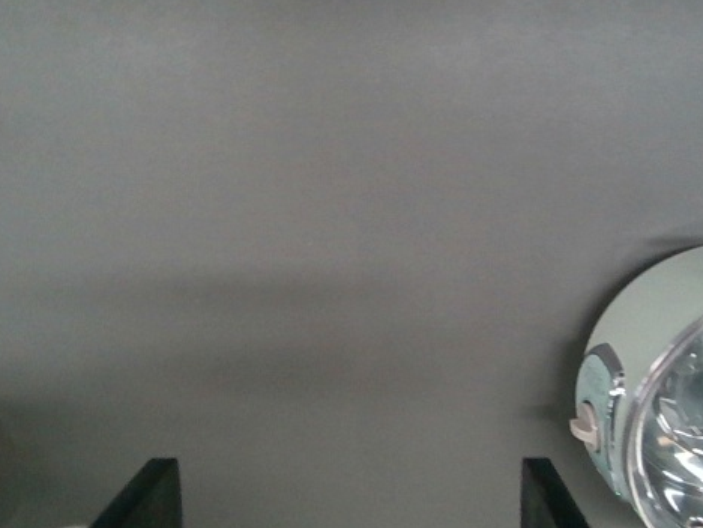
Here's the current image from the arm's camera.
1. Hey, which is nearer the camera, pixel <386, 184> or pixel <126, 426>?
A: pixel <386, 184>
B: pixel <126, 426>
A
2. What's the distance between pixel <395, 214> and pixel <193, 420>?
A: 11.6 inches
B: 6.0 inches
A
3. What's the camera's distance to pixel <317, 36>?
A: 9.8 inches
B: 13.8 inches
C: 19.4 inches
C
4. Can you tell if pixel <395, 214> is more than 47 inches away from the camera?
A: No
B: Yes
A
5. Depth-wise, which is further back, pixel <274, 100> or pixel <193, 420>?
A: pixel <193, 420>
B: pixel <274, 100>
A
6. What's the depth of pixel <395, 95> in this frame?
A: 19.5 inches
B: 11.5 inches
A
